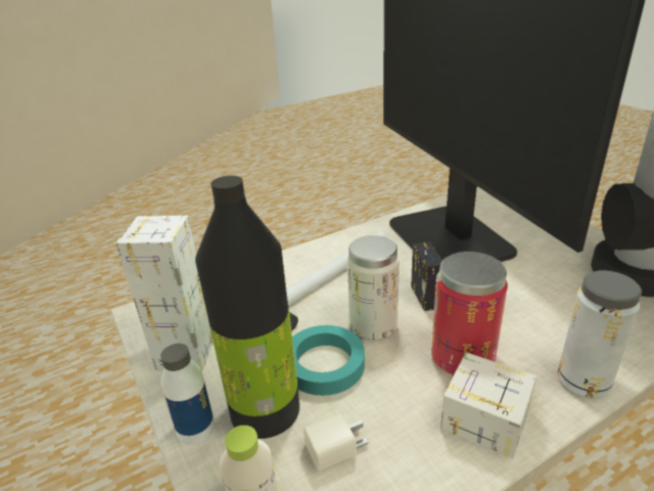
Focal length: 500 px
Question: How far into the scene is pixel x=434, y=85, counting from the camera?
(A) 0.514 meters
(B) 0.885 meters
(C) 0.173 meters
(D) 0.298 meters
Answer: B

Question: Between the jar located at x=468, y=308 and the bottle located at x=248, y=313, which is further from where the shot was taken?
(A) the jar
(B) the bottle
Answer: A

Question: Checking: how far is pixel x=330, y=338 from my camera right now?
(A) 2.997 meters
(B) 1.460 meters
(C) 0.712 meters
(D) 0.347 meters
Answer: C

